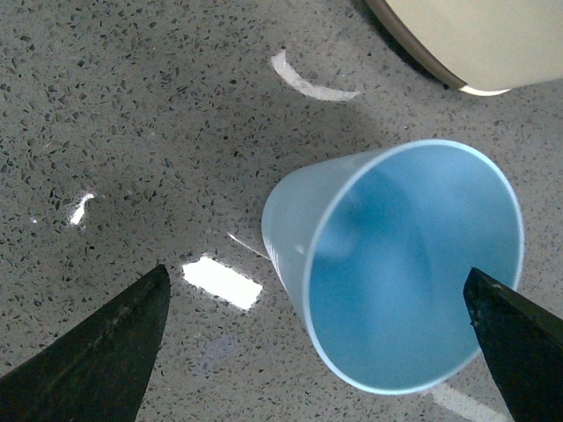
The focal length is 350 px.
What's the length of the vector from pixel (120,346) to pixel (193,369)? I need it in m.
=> 0.104 meters.
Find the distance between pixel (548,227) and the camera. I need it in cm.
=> 23.7 centimeters.
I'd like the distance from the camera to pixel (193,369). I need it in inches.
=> 6.6 inches.
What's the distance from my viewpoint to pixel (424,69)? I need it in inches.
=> 7.4 inches.
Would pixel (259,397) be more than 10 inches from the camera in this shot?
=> No.
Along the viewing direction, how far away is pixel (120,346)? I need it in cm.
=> 7.6 centimeters.
